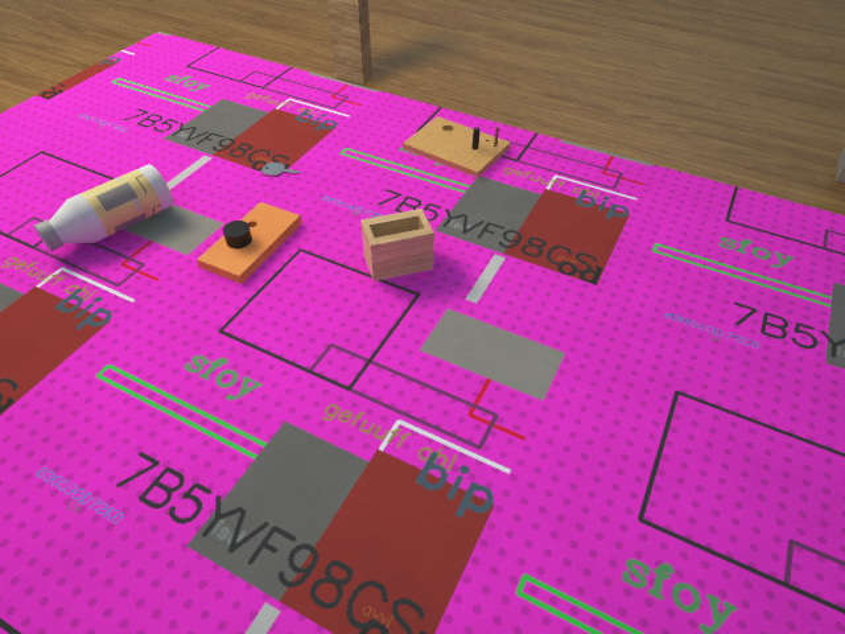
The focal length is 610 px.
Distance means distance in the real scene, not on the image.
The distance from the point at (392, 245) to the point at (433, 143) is 0.245m.
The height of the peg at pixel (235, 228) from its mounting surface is 0.016m.
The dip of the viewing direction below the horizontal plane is 48 degrees.
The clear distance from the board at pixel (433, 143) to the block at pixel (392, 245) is 0.141m.
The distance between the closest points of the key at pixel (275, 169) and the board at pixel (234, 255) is 0.064m.
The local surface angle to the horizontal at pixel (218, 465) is 0 degrees.
